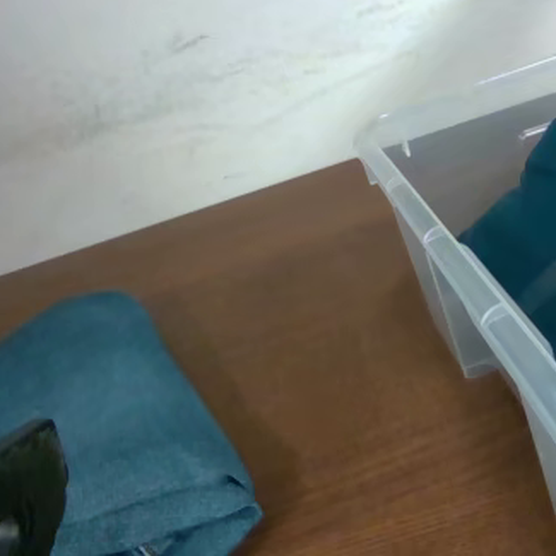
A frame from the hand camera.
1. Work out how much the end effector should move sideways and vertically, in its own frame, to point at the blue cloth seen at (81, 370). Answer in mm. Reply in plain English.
The sideways and vertical offset from the gripper's axis to the blue cloth seen at (81, 370) is 154 millimeters to the left and 139 millimeters down.
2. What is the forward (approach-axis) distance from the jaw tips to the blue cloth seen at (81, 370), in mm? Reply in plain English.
Ignoring sideways offset, the blue cloth seen at (81, 370) is ahead of the fingertips along the tool axis by 194 millimeters.
